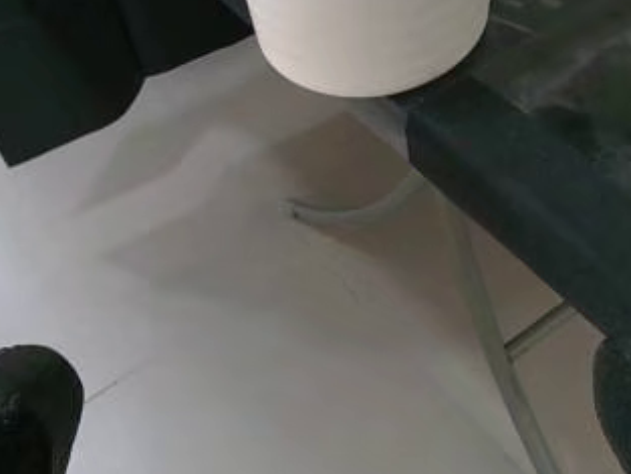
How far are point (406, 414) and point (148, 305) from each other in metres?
0.343

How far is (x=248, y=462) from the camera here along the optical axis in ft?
2.806

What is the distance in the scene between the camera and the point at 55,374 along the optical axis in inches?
3.58

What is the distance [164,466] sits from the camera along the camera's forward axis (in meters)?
0.865

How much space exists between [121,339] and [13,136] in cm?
26.5

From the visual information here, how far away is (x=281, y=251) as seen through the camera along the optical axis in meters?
1.013

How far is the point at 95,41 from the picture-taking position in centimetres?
87.0

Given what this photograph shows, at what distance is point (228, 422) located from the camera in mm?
884

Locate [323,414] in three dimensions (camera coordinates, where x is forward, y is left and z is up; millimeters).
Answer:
(874, -7, -191)

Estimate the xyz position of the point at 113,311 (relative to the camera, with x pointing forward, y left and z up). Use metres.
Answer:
(0.997, 0.248, -0.093)

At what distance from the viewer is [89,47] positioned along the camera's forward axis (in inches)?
34.06

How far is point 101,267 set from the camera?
104.5 centimetres

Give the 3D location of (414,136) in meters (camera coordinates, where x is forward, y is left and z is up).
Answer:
(0.214, -0.025, 0.026)

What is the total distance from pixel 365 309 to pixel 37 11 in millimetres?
469

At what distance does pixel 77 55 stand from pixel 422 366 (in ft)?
1.612

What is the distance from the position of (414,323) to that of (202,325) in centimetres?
24.7

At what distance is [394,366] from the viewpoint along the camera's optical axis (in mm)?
895
